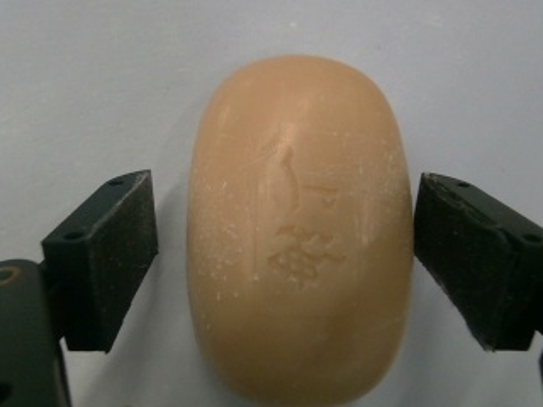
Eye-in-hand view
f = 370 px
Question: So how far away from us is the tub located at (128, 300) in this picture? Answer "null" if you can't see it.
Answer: null

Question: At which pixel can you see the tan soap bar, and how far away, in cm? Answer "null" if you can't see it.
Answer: (301, 229), 8.5cm

